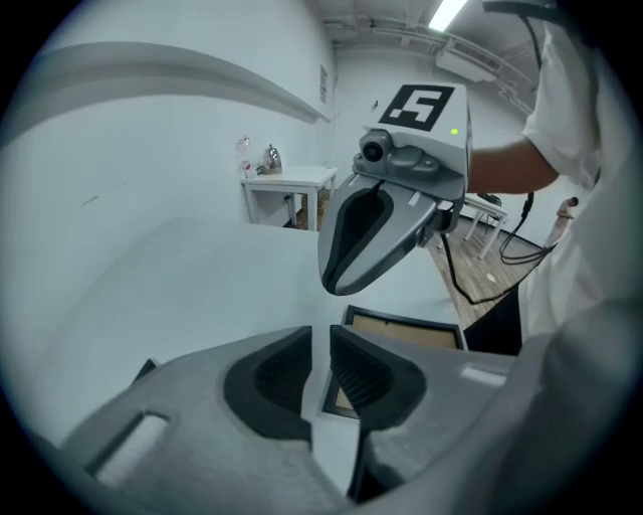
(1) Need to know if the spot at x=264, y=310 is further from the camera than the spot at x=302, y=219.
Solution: No
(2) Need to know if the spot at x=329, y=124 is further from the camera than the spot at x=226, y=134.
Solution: Yes
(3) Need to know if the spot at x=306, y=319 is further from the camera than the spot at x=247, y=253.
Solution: No
